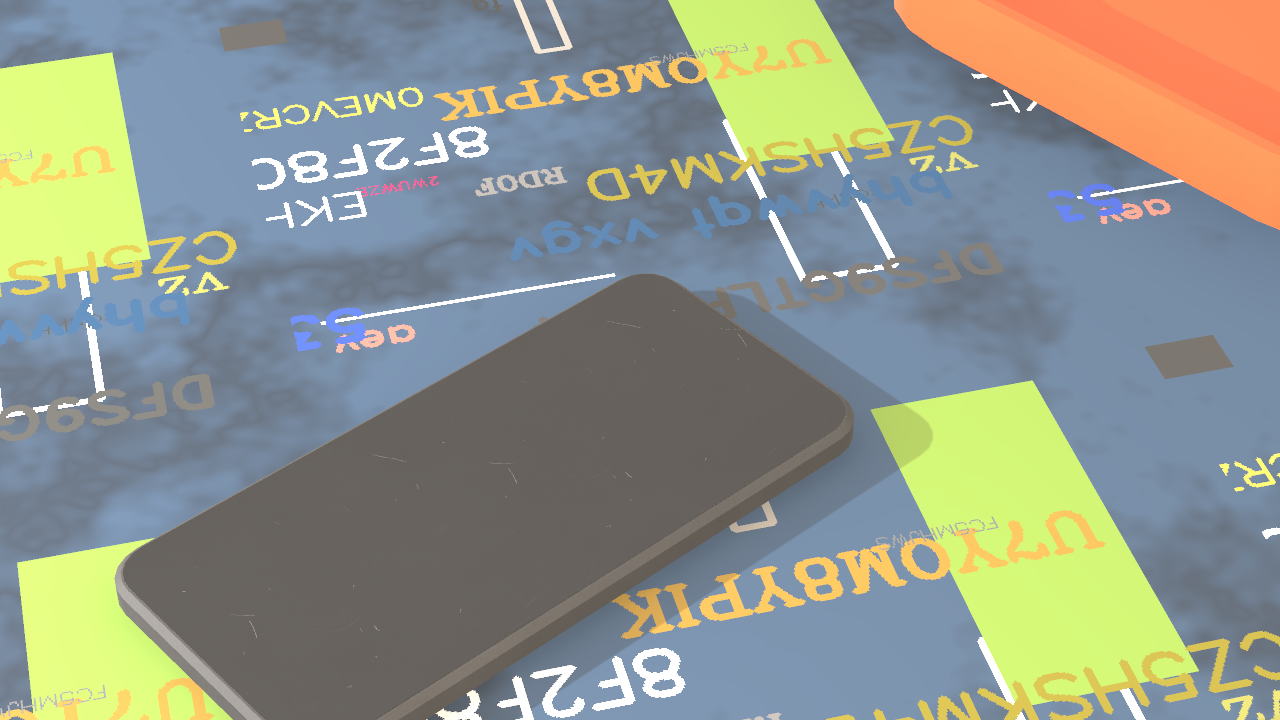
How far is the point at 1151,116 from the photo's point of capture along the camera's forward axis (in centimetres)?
67.1

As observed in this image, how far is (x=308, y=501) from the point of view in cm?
57.1

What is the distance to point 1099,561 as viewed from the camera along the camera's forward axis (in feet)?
1.862

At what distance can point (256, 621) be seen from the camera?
1.784ft

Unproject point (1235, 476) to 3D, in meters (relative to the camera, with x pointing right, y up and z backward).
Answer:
(0.136, -0.027, -0.588)

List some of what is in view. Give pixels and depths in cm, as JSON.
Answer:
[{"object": "phone", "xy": [483, 511], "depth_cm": 56.9}]

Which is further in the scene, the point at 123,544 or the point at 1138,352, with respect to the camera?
the point at 1138,352

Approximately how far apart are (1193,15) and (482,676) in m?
0.314

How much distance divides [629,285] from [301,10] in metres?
0.166

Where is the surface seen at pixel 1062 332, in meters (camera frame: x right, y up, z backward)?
(0.103, 0.007, -0.627)

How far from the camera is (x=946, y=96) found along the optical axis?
27.70 inches

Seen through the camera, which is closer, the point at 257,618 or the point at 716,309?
the point at 257,618

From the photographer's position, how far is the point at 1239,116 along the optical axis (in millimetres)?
690

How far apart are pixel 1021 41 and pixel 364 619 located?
26.1cm

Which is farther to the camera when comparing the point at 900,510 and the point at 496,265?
the point at 496,265

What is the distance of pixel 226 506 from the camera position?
570 mm

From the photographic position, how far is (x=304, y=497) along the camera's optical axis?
0.572 m

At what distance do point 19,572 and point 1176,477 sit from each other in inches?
10.23
